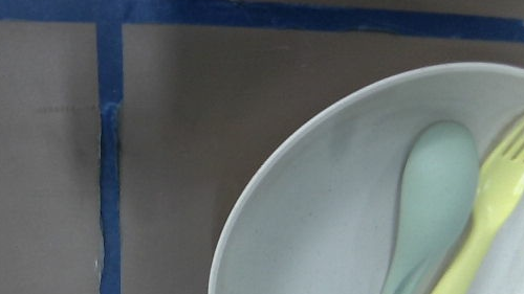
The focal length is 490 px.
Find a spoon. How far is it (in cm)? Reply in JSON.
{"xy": [439, 180], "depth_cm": 21.5}
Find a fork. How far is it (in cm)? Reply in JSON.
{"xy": [504, 170], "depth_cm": 22.3}
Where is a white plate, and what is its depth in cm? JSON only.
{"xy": [304, 252], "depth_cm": 24.1}
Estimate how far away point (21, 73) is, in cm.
19.3
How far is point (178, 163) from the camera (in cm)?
21.6
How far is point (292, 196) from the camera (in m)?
0.23
